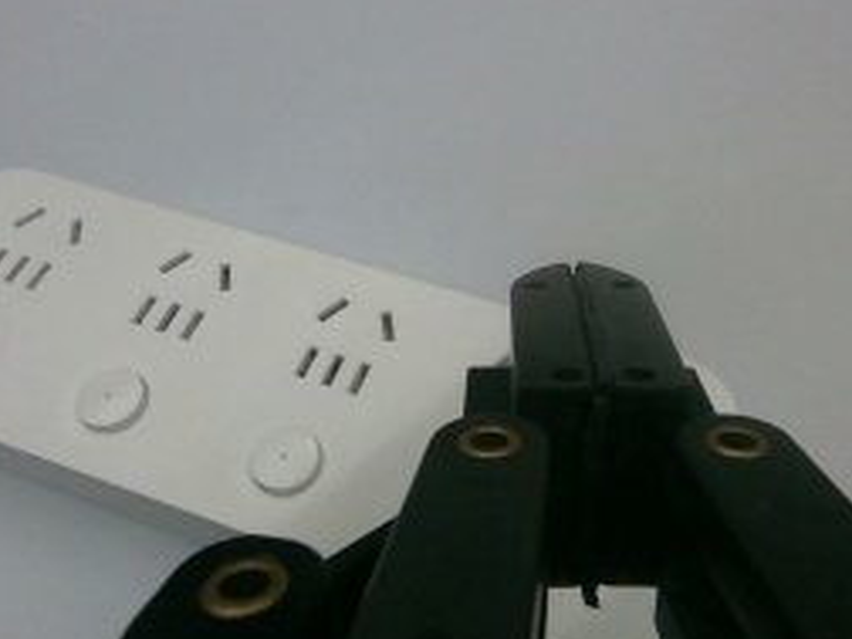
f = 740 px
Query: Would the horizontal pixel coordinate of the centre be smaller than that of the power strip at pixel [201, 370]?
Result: No.
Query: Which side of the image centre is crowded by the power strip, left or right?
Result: Left.
